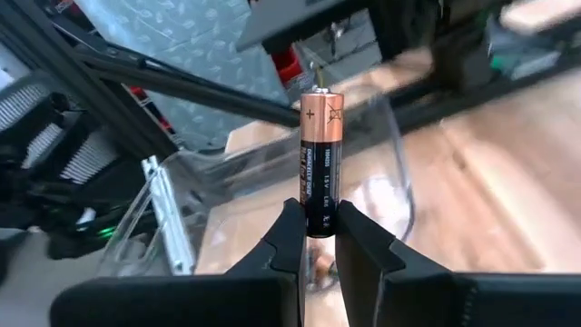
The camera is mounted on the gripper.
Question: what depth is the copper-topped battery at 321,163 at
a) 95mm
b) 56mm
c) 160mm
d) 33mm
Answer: a) 95mm

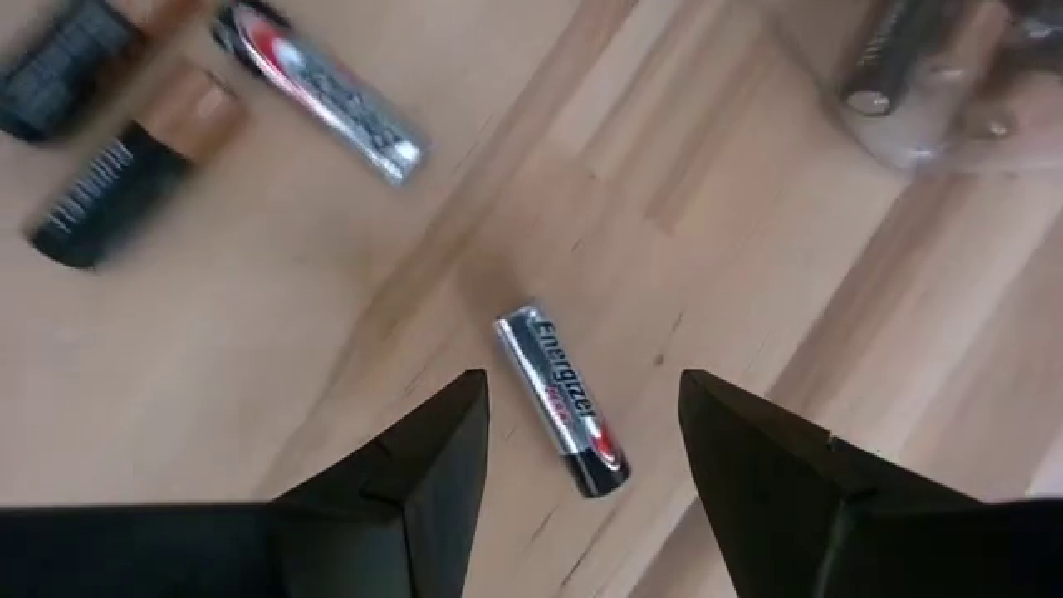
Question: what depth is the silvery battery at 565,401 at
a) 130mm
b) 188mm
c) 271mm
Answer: a) 130mm

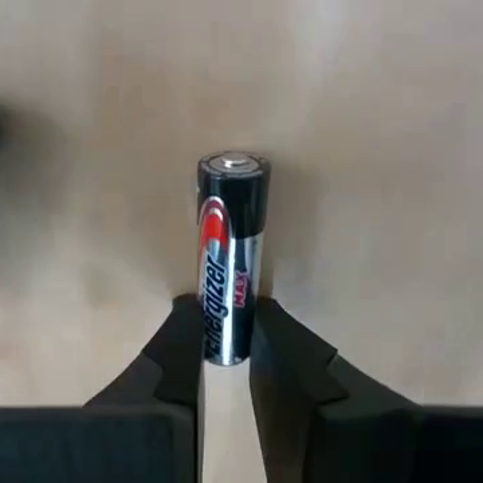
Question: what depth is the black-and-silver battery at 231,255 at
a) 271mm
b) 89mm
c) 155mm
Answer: b) 89mm

